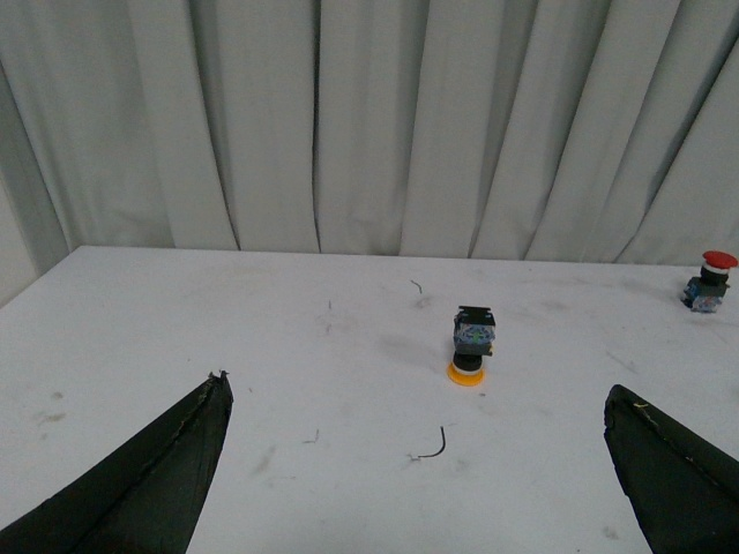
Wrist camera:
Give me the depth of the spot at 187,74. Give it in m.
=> approximately 0.543 m
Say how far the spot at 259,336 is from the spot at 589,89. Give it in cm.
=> approximately 48.7 cm
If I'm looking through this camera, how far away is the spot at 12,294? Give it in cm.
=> approximately 60.1 cm
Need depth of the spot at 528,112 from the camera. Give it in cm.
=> approximately 56.5 cm
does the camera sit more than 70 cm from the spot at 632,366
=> nope
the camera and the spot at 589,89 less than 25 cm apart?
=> nope
